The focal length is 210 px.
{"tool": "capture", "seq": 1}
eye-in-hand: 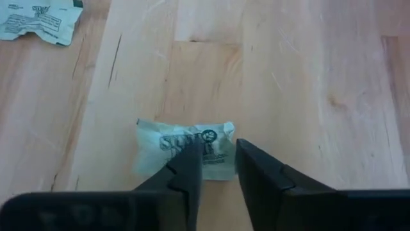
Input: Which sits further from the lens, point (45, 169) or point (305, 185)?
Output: point (45, 169)
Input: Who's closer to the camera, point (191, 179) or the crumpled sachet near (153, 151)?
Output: point (191, 179)
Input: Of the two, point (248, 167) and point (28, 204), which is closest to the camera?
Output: point (28, 204)
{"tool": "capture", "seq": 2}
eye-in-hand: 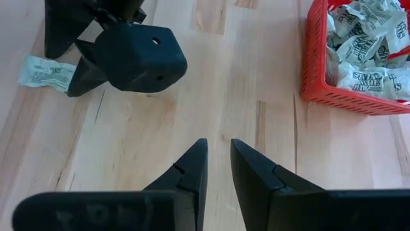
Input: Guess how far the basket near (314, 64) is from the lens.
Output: 21.1 centimetres
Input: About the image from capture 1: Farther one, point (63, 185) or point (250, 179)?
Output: point (63, 185)
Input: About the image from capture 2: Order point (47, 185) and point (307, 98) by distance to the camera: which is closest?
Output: point (47, 185)
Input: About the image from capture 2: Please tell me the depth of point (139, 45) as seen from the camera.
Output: 13.9 centimetres
